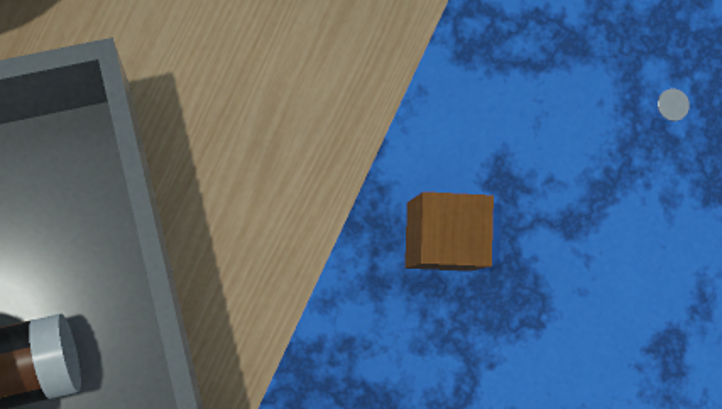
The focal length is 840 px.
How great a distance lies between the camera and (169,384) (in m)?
0.451

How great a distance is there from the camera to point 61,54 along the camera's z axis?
0.397 meters

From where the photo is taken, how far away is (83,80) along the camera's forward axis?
1.387 feet

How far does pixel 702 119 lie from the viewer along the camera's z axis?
1.739 ft

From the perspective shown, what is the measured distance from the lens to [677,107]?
1.726ft

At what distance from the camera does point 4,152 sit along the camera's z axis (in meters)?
0.454
